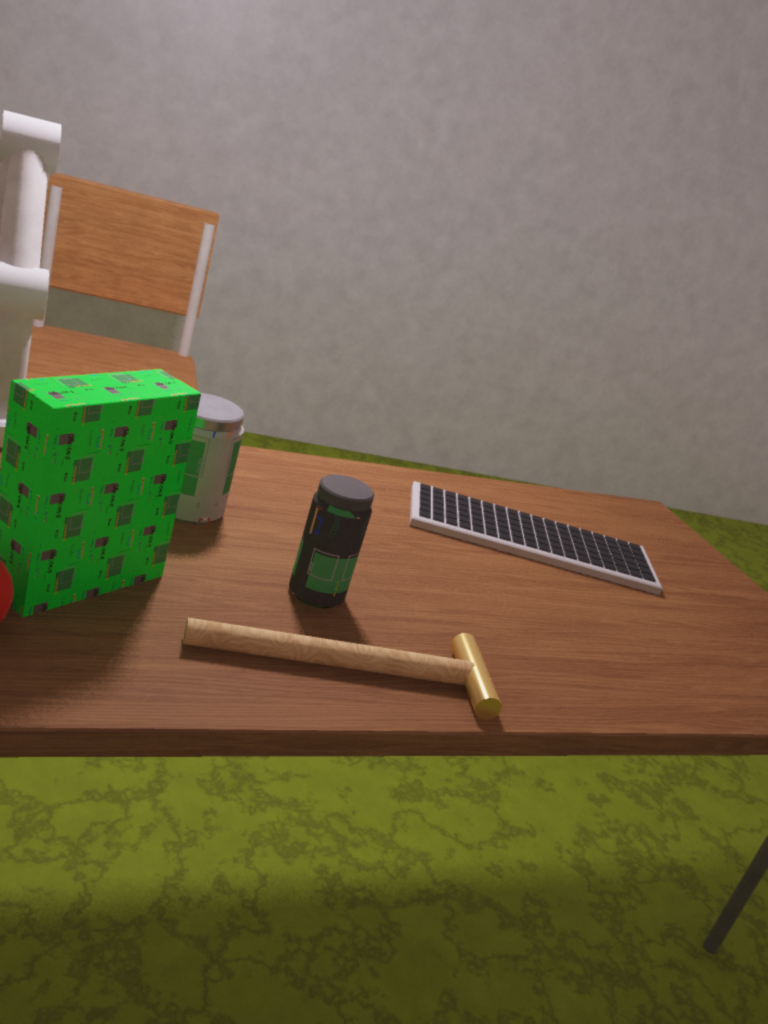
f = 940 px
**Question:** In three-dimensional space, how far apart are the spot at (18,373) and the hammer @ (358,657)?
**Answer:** 0.547 m.

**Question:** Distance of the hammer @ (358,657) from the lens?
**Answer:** 0.916 m.

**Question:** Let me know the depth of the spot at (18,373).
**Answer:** 1.117 m.

